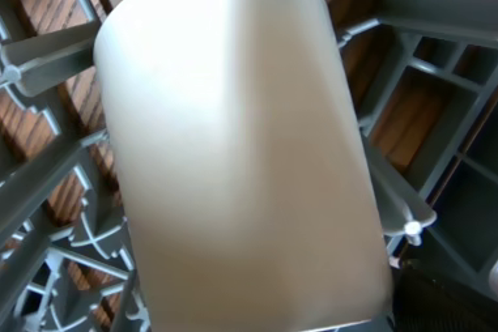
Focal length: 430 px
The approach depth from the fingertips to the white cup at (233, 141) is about 1.0 centimetres.
